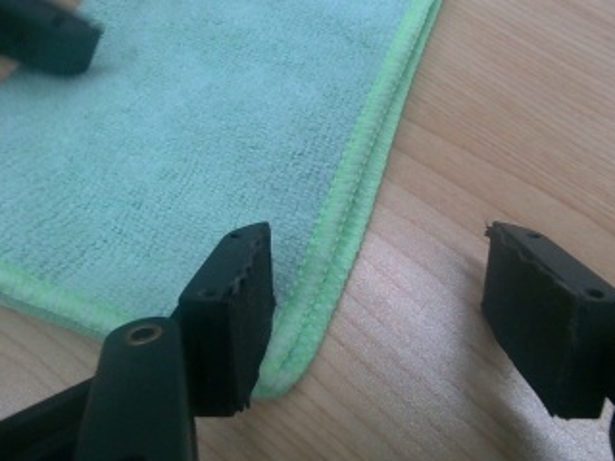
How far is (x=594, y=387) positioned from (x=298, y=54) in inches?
5.01

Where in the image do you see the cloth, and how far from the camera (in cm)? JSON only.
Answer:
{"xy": [177, 145], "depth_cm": 12.3}

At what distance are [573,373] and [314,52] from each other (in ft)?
0.403

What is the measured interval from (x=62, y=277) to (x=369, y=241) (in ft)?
0.249

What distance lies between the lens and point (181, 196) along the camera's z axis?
0.108m

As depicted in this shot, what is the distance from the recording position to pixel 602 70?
132 mm

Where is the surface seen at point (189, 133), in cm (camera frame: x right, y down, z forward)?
(-3.7, -3.0, 13.4)

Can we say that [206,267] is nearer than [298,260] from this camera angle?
Yes

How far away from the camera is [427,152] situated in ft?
0.412

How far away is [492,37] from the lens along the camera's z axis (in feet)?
0.468

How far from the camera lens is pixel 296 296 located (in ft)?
0.354

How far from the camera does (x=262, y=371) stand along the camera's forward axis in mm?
99

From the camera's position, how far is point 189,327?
66mm

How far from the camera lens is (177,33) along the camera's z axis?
153 millimetres

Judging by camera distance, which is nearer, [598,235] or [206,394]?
[206,394]

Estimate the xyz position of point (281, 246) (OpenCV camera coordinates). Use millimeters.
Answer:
(-6, 4, 101)

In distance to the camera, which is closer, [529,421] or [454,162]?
[529,421]

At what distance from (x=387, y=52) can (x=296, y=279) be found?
0.083 meters
